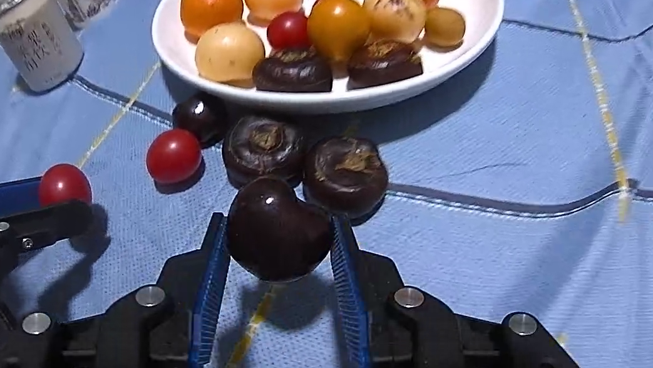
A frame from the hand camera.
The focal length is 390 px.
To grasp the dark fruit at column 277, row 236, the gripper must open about 33 millimetres.
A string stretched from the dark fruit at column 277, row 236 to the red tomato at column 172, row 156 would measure 99 millimetres.
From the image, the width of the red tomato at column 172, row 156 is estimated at 31 millimetres.
